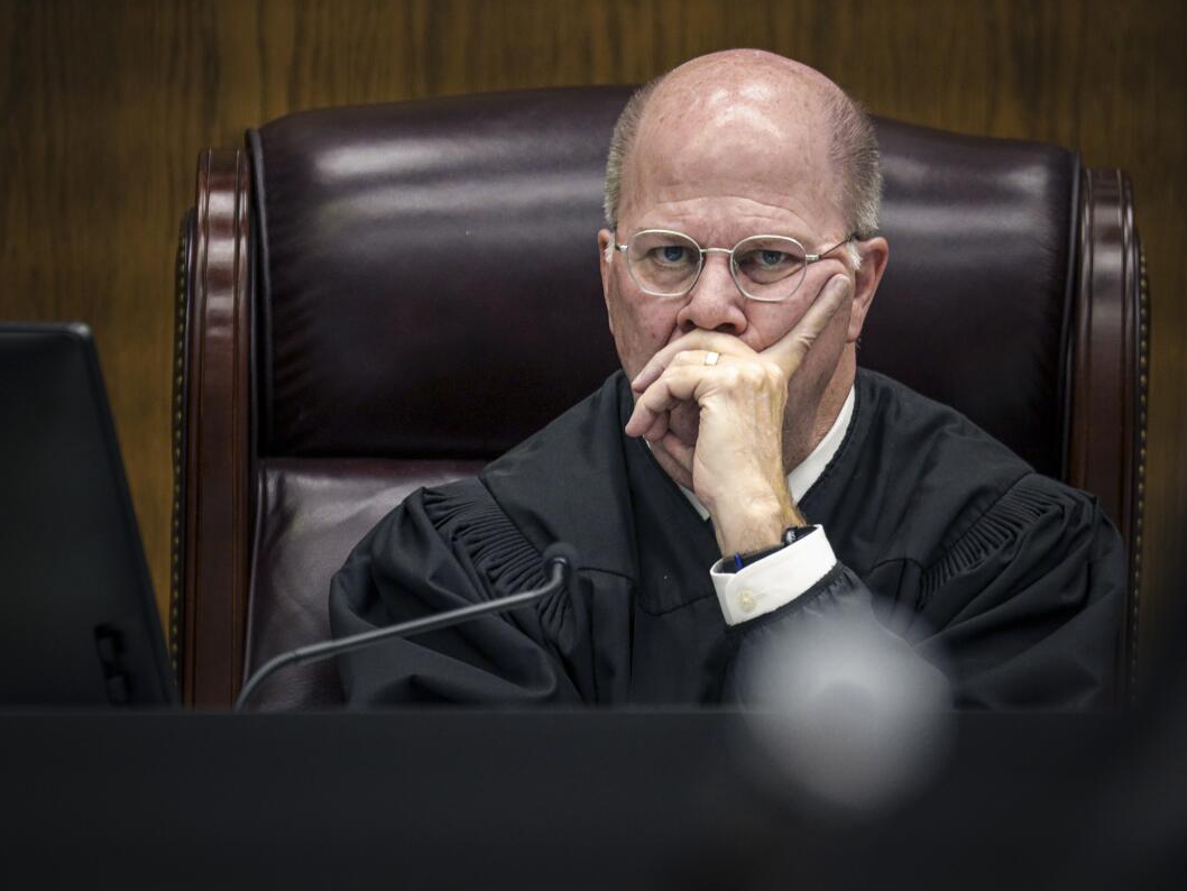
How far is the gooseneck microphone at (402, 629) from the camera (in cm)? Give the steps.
Edges: (241, 689), (567, 570)
True size parallel to the image plane ≈ 21.5 cm
Apparent size = √((567 − 241)² + (689 − 570)²) = 347 px
Focal length ≈ 8670 px
Distance from the camera = focal length × true size ÷ apparent size = 8670 × 21.5 ÷ 347 = 537.2 cm
